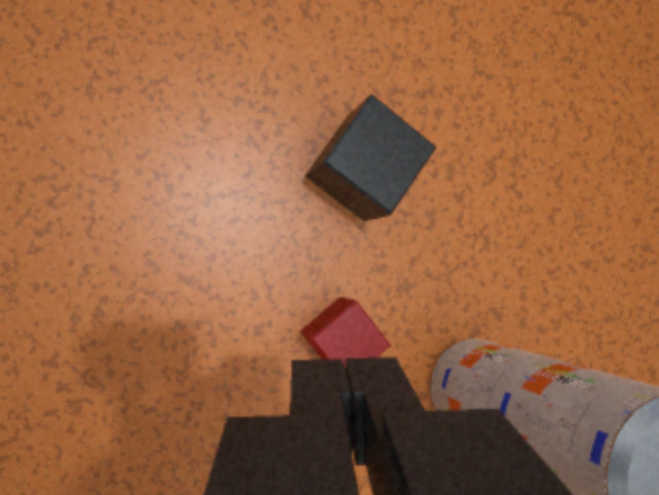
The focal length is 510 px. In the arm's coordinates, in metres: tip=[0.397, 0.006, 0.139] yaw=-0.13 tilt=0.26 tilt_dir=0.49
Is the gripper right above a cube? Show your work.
Cube: pixel (345, 333)
Going straight down, the gripper lands at: (266, 324)
Gap right in the image ≈ 0.035 m
Gap up in the image ≈ -0.003 m
Image right, in the arm's axes = (cos(yaw), sin(yaw)) = (cos(-0.13), sin(-0.13)) = (0.992, -0.130)
Image up, in the arm's axes = (-sin(yaw), cos(yaw)) = (0.130, 0.992)
Move = gap right × image right + gap up × image up = 0.035 × (0.992, -0.130) + (-0.003) × (0.130, 0.992) = (0.034, -0.008) m
Target = tip + move = (0.397, 0.006) + (0.034, -0.008) = (0.431, -0.002) m
Distance to move = √(0.034² + (-0.008)²) = 0.035 m
Lined up (within 0.02 m)? 0.035 ≥ 0.02, so no
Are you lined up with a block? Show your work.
Block: pixel (370, 161)
Going straight down, the gripper lands at: (266, 324)
Gap right in the image ≈ 0.046 m
Gap up in the image ≈ 0.081 m
Image right, in the arm's axes = (cos(yaw), sin(yaw)) = (cos(-0.13), sin(-0.13)) = (0.992, -0.130)
Image up, in the arm's axes = (-sin(yaw), cos(yaw)) = (0.130, 0.992)
Move = gap right × image right + gap up × image up = 0.046 × (0.992, -0.130) + 0.081 × (0.130, 0.992) = (0.056, 0.074) m
Target = tip + move = (0.397, 0.006) + (0.056, 0.074) = (0.453, 0.080) m
Distance to move = √(0.056² + 0.074²) = 0.093 m
Lined up (within 0.02 m)? 0.093 ≥ 0.02, so no
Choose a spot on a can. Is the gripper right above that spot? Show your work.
Can: pixel (605, 439)
Going straight down, the gripper lands at: (266, 324)
Gap right in the image ≈ 0.095 m
Gap up in the image ≈ -0.028 m
Image right, in the arm's axes = (cos(yaw), sin(yaw)) = (cos(-0.13), sin(-0.13)) = (0.992, -0.130)
Image up, in the arm's axes = (-sin(yaw), cos(yaw)) = (0.130, 0.992)
Move = gap right × image right + gap up × image up = 0.095 × (0.992, -0.130) + (-0.028) × (0.130, 0.992) = (0.091, -0.040) m
Target = tip + move = (0.397, 0.006) + (0.091, -0.040) = (0.488, -0.034) m
Distance to move = √(0.091² + (-0.040)²) = 0.099 m
Lined up (within 0.02 m)? 0.099 ≥ 0.02, so no
